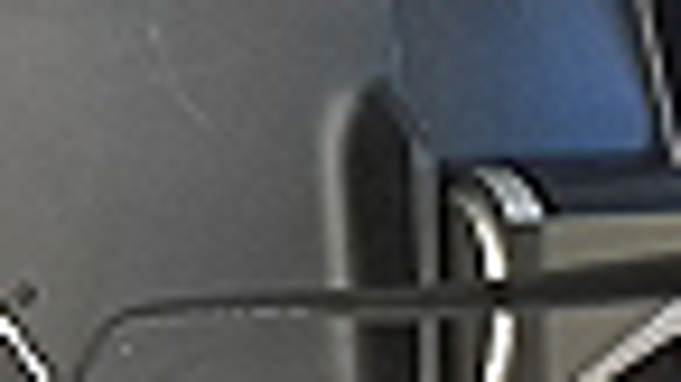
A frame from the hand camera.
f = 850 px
How far is the surface at (237, 368) from the silver-ringed joint at (508, 358)? (Unit: cm) -> Approximately 12.5 centimetres
Depth estimate for the surface at (237, 368), please. (Unit: cm) -> Approximately 38.7 centimetres
Is the camera more than 20 centimetres away from the silver-ringed joint at (508, 358)? -> Yes
Checking: how far is the surface at (13, 377) from my camera right now? (Unit: cm) -> Approximately 42.5 centimetres
